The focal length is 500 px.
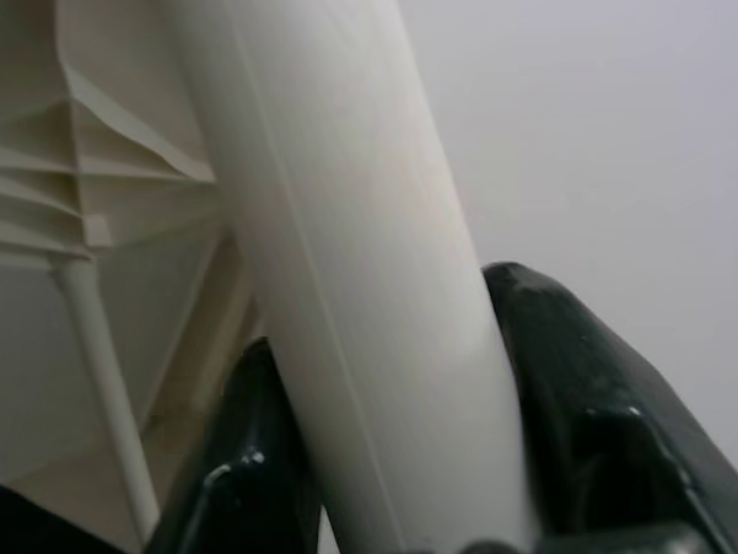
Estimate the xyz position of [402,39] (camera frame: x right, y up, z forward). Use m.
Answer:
(0.004, 0.031, 0.065)

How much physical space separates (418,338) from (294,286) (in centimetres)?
1.7

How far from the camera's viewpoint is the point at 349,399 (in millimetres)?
63

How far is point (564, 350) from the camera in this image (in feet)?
0.199

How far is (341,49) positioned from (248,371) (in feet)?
0.144

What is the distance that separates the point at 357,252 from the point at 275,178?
1.3cm

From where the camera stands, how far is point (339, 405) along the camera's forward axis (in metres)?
0.063

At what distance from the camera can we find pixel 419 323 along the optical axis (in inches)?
2.42

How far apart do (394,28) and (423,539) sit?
66mm

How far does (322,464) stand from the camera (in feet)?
0.221

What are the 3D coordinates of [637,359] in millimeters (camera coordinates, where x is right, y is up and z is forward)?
(34, -10, 63)

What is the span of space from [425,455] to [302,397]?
17 millimetres

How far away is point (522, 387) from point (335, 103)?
1.68 inches

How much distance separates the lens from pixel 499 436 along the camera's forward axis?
2.50 inches

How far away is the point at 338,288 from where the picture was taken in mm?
61

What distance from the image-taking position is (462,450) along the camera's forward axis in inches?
2.45

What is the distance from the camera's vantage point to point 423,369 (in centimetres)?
6.1

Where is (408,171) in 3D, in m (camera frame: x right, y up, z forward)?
(0.005, 0.013, 0.062)
